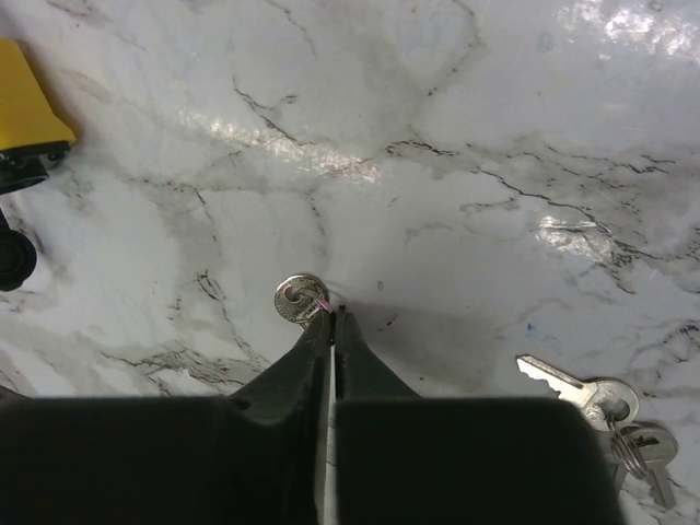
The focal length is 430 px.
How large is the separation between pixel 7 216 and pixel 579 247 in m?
0.217

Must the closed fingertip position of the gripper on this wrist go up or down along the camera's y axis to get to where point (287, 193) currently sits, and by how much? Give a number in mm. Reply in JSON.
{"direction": "up", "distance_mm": 43}

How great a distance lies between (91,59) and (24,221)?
8.1 centimetres

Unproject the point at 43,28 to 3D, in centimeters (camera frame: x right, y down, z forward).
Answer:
(-9.9, -7.5, 13.5)

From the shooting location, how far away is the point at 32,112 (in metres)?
0.132

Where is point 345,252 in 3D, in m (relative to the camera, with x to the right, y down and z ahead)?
(-0.003, -0.004, 0.142)

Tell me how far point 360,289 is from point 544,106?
7.7cm

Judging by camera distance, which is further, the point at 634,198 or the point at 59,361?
the point at 59,361

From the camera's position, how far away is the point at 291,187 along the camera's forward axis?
0.137 m

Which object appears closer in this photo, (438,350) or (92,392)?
(438,350)

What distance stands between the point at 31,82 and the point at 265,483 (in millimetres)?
149

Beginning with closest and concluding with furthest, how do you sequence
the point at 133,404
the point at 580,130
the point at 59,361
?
the point at 133,404, the point at 580,130, the point at 59,361

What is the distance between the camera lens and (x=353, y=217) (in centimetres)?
13.5

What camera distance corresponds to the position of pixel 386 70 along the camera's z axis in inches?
4.49

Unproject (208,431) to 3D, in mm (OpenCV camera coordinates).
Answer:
(-11, 13, 33)

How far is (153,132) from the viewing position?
141mm

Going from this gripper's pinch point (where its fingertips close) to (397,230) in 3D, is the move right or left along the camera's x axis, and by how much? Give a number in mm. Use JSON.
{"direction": "right", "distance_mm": 20}

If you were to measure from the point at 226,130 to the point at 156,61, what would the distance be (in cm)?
2.9

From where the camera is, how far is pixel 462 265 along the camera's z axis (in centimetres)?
13.3

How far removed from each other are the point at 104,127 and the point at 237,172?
0.167ft

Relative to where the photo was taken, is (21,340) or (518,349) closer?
(518,349)

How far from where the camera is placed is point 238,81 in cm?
12.6

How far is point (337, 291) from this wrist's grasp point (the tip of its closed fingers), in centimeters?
1.0

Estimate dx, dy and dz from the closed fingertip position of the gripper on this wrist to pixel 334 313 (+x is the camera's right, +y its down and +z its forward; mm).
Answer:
(0, -4, -7)

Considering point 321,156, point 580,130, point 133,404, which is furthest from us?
point 321,156

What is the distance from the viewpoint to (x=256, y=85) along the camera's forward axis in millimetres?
125

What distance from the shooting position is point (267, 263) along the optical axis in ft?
0.499
